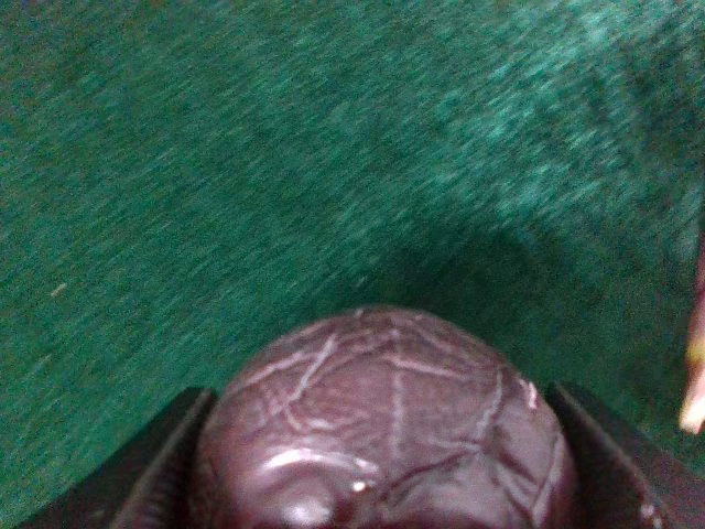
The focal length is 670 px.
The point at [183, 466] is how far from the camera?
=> Somewhere near 9.4 centimeters.
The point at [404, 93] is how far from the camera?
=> Somewhere near 20.7 centimeters.
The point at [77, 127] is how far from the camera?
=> Somewhere near 19.5 centimeters.
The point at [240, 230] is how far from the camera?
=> Somewhere near 20.0 centimeters.
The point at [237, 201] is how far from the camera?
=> Somewhere near 20.0 centimeters.
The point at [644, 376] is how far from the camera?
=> Somewhere near 21.6 centimeters.
